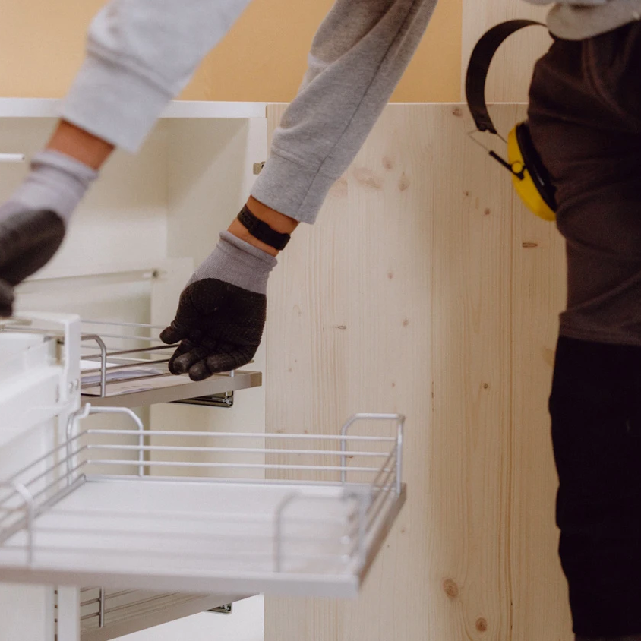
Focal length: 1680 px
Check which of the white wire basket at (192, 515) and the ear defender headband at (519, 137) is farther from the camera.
The ear defender headband.

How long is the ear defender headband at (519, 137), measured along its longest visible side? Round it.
0.21m.

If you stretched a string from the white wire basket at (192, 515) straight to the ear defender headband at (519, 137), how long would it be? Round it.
0.58m.

